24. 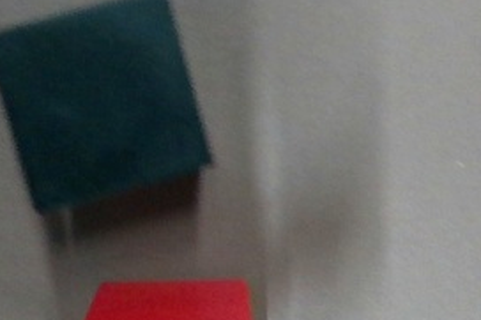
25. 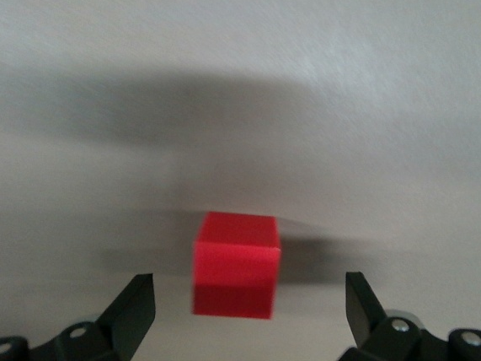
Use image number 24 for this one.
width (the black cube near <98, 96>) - 1.2 in.
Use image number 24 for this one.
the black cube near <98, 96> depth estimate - 4.5 in.
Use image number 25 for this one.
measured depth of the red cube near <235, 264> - 5.0 in.
